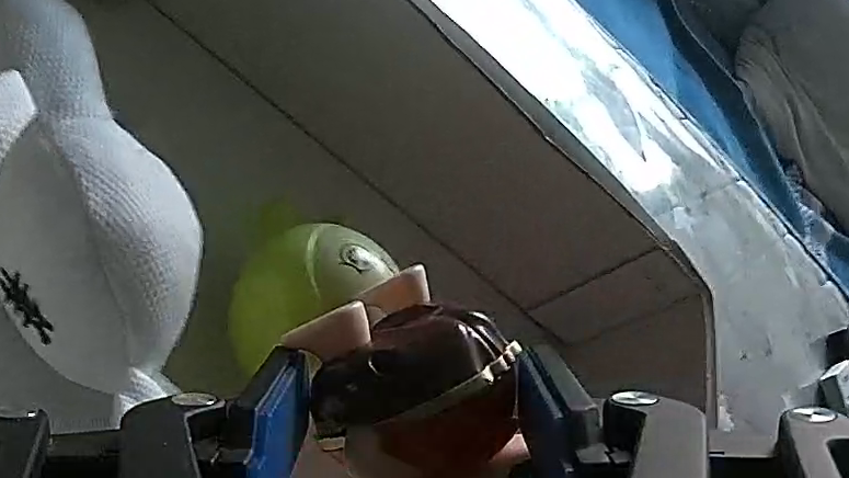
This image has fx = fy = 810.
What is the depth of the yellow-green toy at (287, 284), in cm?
20.5
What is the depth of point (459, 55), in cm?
24.1
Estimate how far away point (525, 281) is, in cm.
30.2
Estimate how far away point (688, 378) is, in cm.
26.7
